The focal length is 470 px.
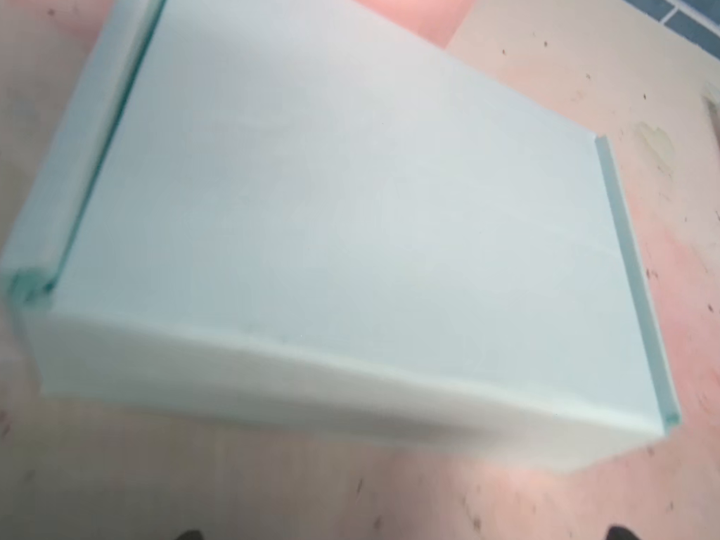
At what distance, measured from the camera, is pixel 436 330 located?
0.104m

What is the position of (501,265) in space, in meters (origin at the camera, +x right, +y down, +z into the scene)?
(0.038, -0.001, 0.122)

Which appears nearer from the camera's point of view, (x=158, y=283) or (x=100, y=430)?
(x=158, y=283)

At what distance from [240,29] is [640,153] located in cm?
25.8

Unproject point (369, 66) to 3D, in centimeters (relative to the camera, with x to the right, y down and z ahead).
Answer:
(0.3, -5.2, 13.0)

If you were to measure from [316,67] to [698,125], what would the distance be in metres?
0.351

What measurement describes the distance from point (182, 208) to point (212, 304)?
0.019 meters

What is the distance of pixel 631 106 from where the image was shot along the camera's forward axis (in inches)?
11.85

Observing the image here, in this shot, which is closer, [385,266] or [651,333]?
[385,266]

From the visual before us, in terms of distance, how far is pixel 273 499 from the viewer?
4.50 inches

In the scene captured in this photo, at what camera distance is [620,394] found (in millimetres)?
119

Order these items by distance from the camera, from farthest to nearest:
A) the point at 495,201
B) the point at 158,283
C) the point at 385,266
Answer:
1. the point at 495,201
2. the point at 385,266
3. the point at 158,283

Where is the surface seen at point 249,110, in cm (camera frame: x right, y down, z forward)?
(-2.4, -3.3, 10.8)

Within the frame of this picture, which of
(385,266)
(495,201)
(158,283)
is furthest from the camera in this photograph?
(495,201)

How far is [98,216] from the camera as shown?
8.4 cm

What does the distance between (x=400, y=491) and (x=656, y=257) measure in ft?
0.629

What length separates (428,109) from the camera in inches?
5.29

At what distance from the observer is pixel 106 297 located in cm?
7.9

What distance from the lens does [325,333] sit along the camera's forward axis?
9.2 cm

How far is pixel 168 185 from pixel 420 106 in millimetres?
73

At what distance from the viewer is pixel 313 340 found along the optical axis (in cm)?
9.0

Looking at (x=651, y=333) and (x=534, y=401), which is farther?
(x=651, y=333)

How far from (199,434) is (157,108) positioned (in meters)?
0.068
